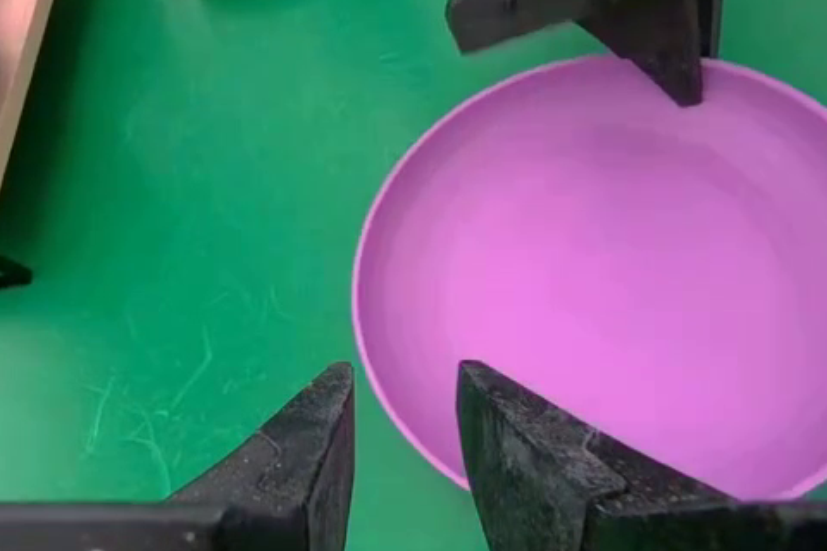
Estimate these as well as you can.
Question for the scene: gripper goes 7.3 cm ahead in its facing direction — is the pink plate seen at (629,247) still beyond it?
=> Yes.
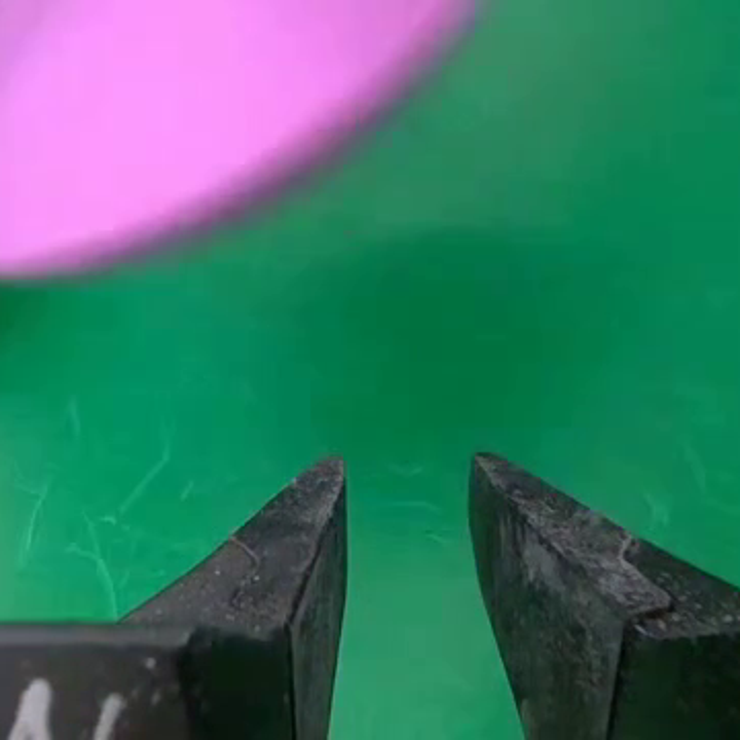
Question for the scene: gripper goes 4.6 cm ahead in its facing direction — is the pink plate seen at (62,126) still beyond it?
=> Yes.
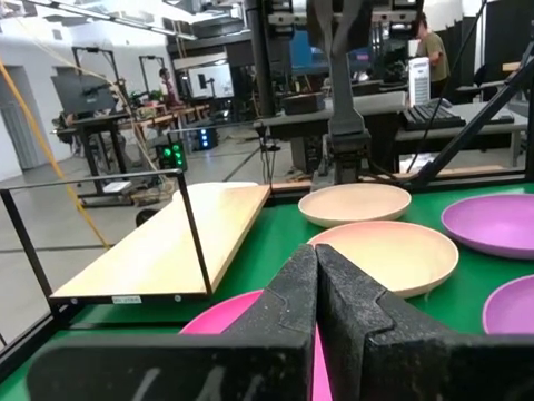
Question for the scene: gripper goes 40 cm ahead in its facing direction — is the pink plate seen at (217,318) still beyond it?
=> No.
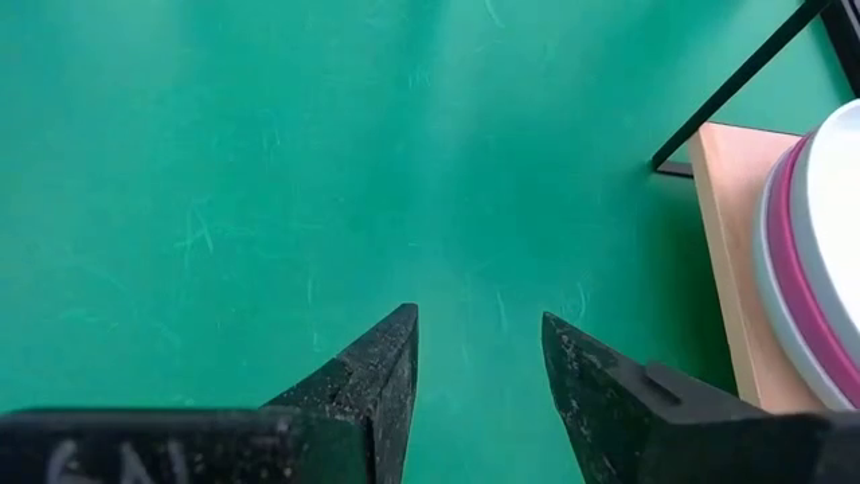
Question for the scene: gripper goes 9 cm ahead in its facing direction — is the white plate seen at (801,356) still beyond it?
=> No.
